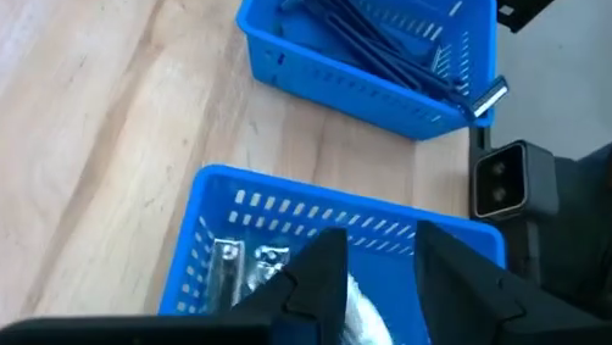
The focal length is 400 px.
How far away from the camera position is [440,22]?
11.39 inches

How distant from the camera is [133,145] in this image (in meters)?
0.22

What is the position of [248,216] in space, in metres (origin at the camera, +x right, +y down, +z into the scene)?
(-0.028, 0.022, 0.199)

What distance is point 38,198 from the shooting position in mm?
203

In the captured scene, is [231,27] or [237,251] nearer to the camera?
[237,251]

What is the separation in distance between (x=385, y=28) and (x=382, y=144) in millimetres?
99

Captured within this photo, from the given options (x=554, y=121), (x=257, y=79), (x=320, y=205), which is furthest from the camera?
(x=554, y=121)

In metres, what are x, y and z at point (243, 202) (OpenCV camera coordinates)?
(-0.029, 0.014, 0.188)

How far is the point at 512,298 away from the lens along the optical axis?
62 mm

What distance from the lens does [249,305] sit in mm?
63

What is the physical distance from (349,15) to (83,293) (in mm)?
235

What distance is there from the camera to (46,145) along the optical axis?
8.36 inches

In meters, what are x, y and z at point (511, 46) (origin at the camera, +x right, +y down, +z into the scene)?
(0.839, -0.514, 1.529)

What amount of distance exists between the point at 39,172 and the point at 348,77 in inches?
6.43

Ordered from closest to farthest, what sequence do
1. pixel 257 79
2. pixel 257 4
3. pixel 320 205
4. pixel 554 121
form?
pixel 320 205
pixel 257 4
pixel 257 79
pixel 554 121

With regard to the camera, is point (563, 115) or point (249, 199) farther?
point (563, 115)

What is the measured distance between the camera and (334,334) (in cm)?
7.8

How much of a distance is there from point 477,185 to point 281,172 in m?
0.13

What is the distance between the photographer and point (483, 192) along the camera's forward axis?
0.833 ft

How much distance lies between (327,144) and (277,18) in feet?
0.31

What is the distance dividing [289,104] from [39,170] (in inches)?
5.47

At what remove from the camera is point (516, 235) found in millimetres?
226

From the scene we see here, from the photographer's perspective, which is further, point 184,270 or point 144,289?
point 144,289
